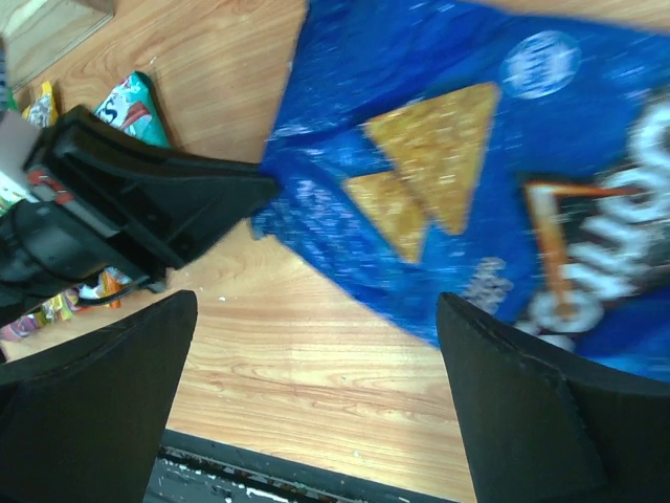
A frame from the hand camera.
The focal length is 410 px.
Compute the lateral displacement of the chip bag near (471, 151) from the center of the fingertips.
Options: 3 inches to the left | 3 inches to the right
3 inches to the right
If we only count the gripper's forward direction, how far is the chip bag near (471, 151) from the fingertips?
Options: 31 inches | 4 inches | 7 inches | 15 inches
4 inches
